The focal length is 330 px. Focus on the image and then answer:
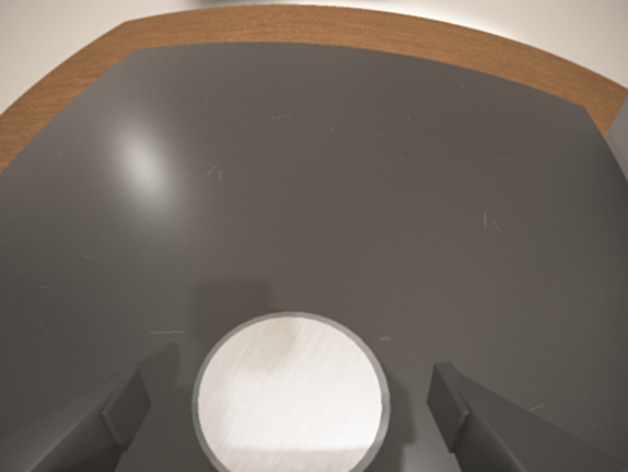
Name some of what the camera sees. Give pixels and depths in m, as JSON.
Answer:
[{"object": "can", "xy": [290, 406], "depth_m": 0.104}]

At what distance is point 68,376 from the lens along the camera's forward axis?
203mm

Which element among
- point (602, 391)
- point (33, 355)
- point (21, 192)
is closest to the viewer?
point (602, 391)

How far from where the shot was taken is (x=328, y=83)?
44.9 centimetres

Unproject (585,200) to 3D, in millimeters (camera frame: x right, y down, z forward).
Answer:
(340, -45, 312)

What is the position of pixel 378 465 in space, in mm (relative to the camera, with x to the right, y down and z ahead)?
(42, 148, 174)

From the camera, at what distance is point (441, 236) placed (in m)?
0.28

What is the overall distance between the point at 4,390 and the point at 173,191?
273 mm

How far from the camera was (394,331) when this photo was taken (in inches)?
9.12

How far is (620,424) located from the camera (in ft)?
0.53

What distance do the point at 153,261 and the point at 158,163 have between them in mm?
140

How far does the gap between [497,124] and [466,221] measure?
210mm

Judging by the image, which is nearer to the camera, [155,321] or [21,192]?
[155,321]

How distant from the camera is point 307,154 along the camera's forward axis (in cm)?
34.9

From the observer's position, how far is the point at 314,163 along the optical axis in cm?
34.1

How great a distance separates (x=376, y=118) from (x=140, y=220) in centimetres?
30.0

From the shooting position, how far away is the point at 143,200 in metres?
0.32

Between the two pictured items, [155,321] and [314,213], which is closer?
[155,321]
